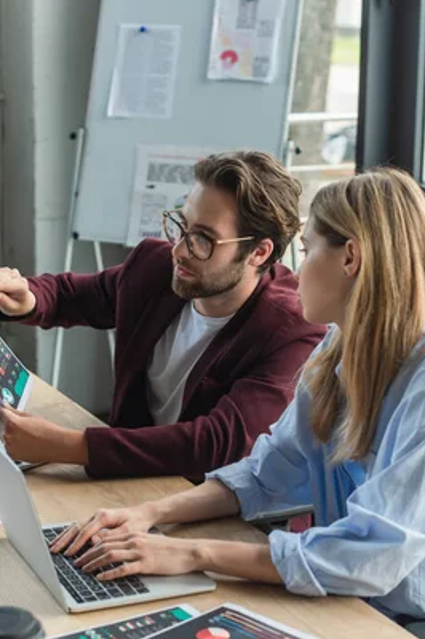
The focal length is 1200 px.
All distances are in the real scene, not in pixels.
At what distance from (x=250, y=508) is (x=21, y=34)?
2.60 m

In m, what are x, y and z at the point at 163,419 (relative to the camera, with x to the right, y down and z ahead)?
(-0.10, 0.20, 2.34)

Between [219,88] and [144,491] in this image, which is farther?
[219,88]

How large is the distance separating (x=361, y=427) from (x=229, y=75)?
2106 millimetres

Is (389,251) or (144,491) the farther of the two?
(144,491)

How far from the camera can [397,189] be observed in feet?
5.47

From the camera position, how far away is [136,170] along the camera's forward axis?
377 cm

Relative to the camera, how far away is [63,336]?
4.15 m

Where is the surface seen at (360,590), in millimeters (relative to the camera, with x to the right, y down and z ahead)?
(188, 345, 1518)

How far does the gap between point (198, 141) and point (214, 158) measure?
57.8 inches

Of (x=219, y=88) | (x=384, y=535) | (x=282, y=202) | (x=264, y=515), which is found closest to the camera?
(x=384, y=535)

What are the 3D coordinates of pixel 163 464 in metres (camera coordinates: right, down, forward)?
(-0.08, 0.24, 2.00)

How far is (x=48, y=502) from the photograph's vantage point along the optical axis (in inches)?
74.0

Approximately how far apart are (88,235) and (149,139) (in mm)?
370

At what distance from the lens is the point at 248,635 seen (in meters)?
1.41

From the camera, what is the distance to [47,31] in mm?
3965

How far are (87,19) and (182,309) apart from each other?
1.97 metres

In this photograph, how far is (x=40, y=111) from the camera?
4.00 meters

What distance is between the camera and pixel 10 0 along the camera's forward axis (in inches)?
161

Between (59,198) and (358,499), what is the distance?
2690mm

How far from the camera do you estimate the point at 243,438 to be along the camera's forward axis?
2057 millimetres

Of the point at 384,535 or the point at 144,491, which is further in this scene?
the point at 144,491

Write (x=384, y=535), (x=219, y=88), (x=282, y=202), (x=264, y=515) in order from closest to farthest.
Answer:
1. (x=384, y=535)
2. (x=264, y=515)
3. (x=282, y=202)
4. (x=219, y=88)
